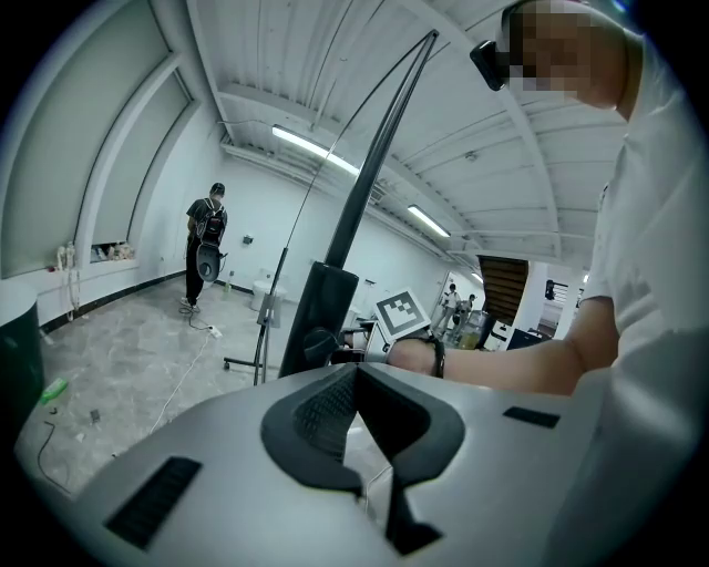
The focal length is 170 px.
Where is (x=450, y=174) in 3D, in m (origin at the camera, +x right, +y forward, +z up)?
(1.347, 1.948, 1.551)

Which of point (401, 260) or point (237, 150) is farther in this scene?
point (401, 260)

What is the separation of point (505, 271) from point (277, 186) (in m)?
5.690

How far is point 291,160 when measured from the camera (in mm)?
2643

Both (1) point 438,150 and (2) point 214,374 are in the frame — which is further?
(1) point 438,150

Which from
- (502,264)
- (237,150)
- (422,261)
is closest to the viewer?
(237,150)

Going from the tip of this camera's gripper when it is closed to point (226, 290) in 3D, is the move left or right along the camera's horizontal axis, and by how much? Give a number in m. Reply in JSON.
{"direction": "left", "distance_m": 2.447}

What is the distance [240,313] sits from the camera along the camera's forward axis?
2.246 meters

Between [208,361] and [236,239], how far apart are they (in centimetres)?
262.4

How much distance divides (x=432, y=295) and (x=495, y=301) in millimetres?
1962

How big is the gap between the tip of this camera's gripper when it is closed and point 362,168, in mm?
164

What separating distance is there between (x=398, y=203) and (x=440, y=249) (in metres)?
1.974

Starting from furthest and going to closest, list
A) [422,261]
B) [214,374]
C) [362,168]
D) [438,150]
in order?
[422,261]
[438,150]
[214,374]
[362,168]

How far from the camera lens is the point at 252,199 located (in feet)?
9.444

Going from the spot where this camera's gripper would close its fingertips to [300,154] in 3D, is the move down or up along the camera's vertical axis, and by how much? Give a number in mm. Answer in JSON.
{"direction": "up", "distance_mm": 2512}

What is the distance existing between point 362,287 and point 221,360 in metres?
3.293

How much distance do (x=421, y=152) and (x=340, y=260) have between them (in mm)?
2513

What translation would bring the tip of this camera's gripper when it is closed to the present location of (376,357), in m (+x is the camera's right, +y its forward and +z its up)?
(0.018, 0.088, -0.039)

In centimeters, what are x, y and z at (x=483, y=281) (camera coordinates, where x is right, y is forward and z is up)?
(373.0, 419.0, 3.7)

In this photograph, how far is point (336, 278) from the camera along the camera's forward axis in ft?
0.404

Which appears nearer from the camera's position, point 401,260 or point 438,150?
point 438,150

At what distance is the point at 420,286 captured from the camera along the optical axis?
4.843 metres

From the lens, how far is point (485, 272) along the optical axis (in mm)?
3959

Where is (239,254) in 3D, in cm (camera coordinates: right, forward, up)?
(-235.8, 299.0, 59.2)

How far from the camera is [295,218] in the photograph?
10.732ft

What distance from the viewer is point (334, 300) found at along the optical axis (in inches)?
4.99

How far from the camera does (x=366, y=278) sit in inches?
161.85
